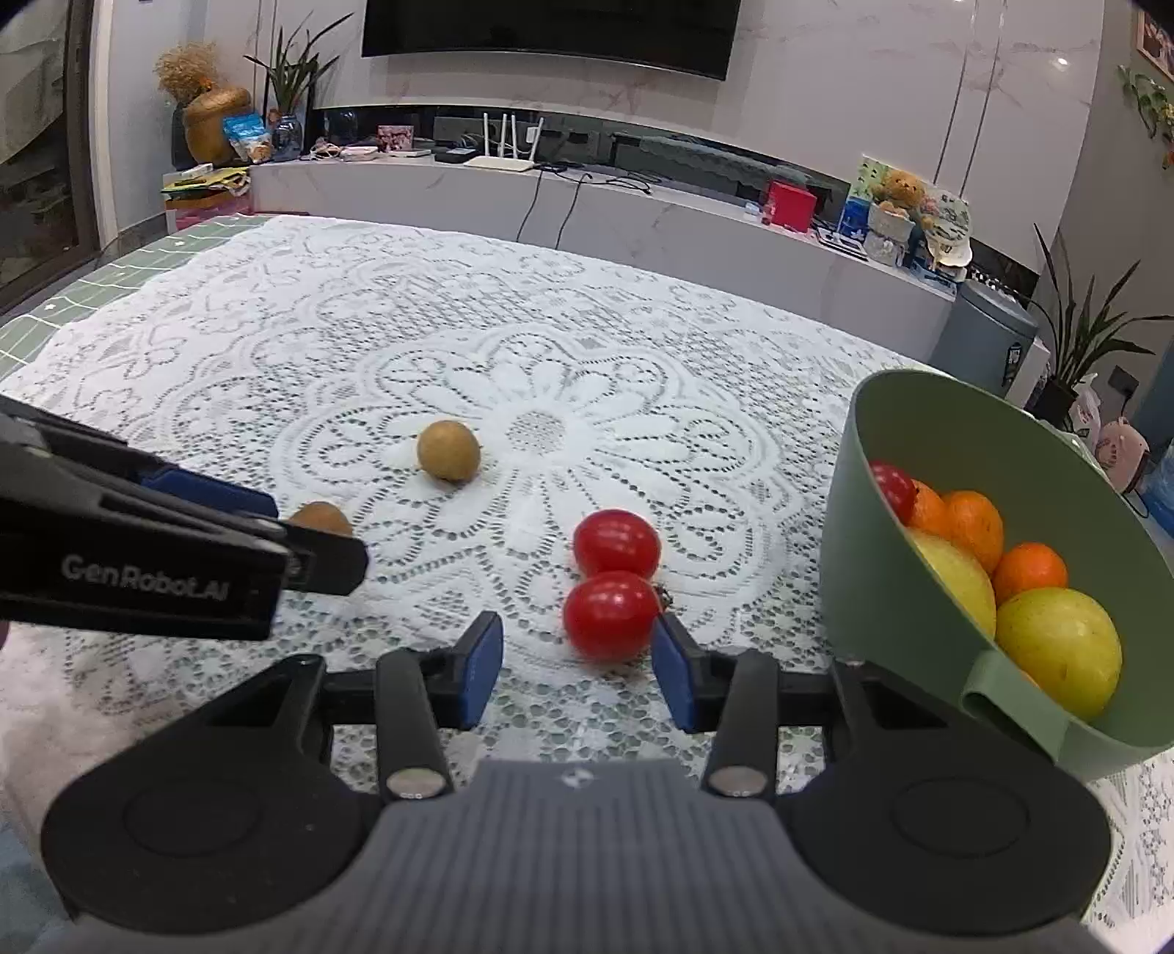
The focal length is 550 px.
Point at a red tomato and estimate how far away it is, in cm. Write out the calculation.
Position in the image: (613, 538)
Endpoints: (573, 541), (659, 545)
Size in the image = sqrt((659 - 573)^2 + (545 - 541)^2) = 86 px
Real size: about 3.1 cm
Depth = focal length * real size / size in the image = 550 * 3.1 / 86 = 19.8 cm
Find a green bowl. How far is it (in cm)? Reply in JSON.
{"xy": [890, 614], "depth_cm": 13.1}
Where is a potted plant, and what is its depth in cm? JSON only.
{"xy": [291, 74], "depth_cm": 137.2}
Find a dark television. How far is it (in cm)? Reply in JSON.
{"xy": [674, 34], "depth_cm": 112.0}
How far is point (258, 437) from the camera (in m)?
0.241
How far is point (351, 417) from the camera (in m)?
0.261
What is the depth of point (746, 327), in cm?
42.2
